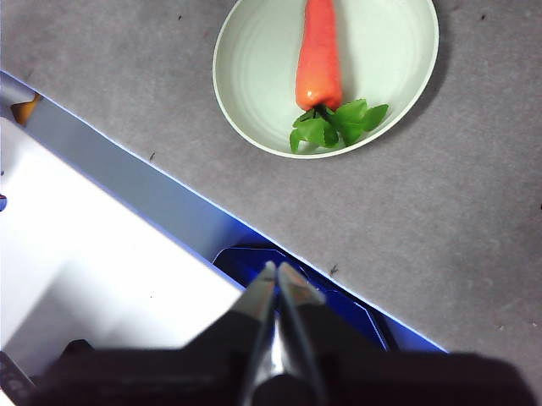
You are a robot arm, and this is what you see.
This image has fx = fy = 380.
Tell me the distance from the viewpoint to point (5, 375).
about 15.7 in

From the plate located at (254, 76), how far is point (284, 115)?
about 2.1 in

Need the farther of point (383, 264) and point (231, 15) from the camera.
point (231, 15)

